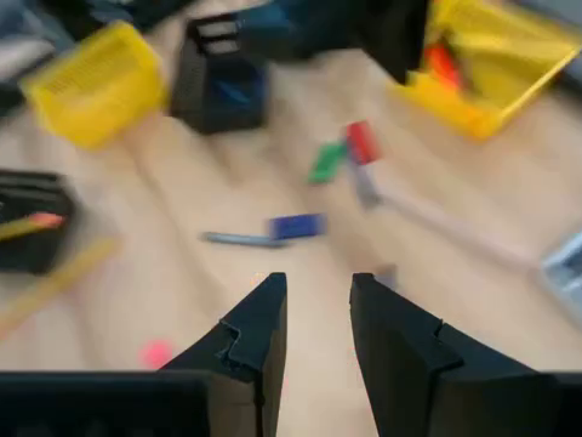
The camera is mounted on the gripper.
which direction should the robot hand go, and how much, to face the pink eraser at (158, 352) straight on Left: 126 mm, down: 180 mm.
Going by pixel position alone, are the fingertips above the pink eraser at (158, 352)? Yes.
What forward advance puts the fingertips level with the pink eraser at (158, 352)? Approx. 195 mm.
